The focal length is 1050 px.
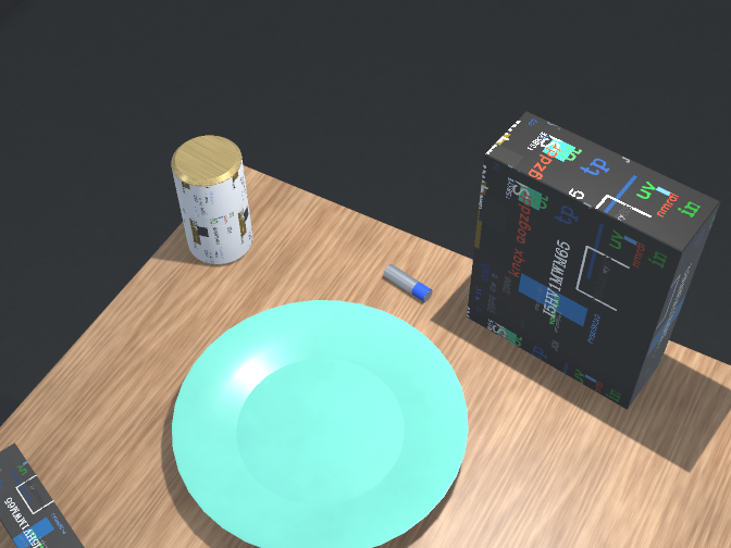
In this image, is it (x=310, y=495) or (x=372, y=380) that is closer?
(x=310, y=495)

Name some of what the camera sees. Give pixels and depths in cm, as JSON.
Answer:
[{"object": "can", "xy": [213, 199], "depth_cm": 97.2}, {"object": "box", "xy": [583, 256], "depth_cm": 84.4}, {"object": "plate", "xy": [320, 426], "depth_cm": 92.9}, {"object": "battery", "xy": [408, 283], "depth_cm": 101.7}]

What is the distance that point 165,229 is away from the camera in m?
1.938

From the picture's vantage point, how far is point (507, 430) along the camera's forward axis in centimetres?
93.0

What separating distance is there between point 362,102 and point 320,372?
1265 millimetres

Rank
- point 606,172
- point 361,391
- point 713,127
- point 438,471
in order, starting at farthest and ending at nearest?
1. point 713,127
2. point 361,391
3. point 438,471
4. point 606,172

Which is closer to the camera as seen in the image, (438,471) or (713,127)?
(438,471)

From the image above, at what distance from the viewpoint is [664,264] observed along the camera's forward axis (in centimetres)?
79.3

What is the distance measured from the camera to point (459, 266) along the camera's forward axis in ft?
3.434

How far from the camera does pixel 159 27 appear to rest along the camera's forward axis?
2.312 m

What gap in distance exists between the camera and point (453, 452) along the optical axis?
89.5 cm

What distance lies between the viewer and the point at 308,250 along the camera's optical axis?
3.483 feet

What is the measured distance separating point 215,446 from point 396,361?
181mm

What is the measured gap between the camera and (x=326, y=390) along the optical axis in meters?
0.952

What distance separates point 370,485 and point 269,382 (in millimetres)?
139

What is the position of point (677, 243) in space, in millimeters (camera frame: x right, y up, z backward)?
(227, 23, -778)

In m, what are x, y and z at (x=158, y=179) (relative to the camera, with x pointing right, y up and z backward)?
(-0.400, 0.182, -2.019)

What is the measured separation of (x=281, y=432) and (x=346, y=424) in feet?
0.190
